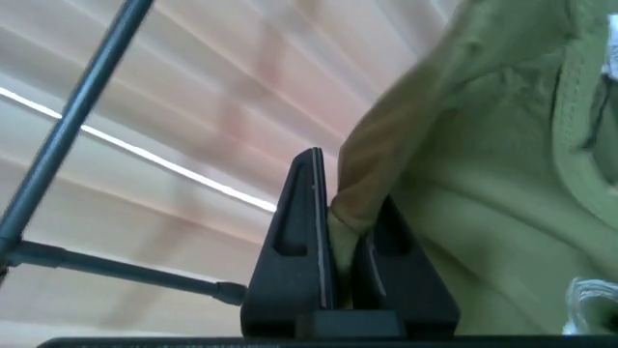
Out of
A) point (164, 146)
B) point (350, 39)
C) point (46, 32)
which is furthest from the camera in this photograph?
point (350, 39)

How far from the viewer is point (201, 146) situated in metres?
0.648

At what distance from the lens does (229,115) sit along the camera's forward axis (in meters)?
0.661

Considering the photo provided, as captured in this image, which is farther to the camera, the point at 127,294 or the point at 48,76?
the point at 127,294

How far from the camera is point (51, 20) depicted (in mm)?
462

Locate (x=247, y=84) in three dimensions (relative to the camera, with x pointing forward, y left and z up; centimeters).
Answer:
(66.4, 12.2, 18.7)

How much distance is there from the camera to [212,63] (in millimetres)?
611

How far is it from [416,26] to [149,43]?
2.311 feet

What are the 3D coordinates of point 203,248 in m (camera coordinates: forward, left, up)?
(0.716, 0.234, -0.174)

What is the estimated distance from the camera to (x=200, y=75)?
0.604 metres

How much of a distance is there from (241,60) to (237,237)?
40.7 centimetres

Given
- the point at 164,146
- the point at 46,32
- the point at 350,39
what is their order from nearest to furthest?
the point at 46,32 → the point at 164,146 → the point at 350,39

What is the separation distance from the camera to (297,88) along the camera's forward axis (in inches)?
29.11

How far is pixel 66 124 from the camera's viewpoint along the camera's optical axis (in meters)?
0.220

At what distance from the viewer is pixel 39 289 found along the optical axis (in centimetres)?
54.9

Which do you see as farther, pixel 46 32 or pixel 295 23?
pixel 295 23

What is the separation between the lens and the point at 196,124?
2.070 ft

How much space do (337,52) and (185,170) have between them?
0.455 meters

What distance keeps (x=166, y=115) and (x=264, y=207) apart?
0.313m

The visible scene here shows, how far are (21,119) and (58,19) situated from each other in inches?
6.32

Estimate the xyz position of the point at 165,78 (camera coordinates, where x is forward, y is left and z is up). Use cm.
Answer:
(57.5, 25.7, 17.3)

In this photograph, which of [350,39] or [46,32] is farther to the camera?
[350,39]

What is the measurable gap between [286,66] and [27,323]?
2.282ft
